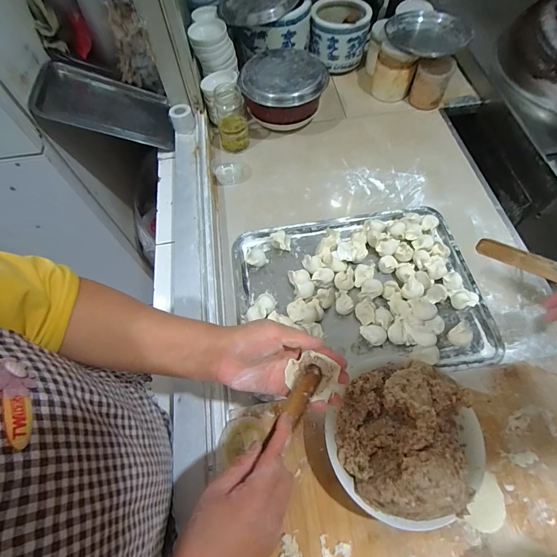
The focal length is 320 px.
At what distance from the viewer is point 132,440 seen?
32.9cm

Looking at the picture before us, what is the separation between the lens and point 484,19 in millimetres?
1152

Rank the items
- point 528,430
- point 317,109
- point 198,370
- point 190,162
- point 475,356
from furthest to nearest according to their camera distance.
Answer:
1. point 317,109
2. point 190,162
3. point 475,356
4. point 528,430
5. point 198,370

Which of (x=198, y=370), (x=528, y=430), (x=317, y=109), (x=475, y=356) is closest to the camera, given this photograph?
(x=198, y=370)

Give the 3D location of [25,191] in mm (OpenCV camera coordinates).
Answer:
(-593, -205, 754)

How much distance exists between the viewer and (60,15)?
70.1 cm

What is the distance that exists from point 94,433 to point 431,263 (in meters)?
0.57

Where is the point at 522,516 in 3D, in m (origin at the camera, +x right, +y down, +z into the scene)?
(0.320, 0.312, 0.419)

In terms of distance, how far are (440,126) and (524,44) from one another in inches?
12.99

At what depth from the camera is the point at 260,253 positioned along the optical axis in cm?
62.1

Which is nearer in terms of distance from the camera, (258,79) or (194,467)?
(194,467)

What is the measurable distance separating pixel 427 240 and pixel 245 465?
0.52 m

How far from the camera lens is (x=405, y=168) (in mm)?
747

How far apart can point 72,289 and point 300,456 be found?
0.37 meters

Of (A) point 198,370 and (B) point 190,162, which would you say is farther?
(B) point 190,162

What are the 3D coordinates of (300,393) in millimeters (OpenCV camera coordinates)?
(25, 127, 355)

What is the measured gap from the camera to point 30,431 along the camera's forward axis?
212 millimetres

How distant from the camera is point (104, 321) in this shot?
31.9cm

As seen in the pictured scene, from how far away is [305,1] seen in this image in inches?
29.99

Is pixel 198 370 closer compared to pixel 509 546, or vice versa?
pixel 198 370

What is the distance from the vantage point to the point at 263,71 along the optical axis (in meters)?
0.72

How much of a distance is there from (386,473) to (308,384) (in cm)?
13.6

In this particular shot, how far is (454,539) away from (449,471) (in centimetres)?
15.7
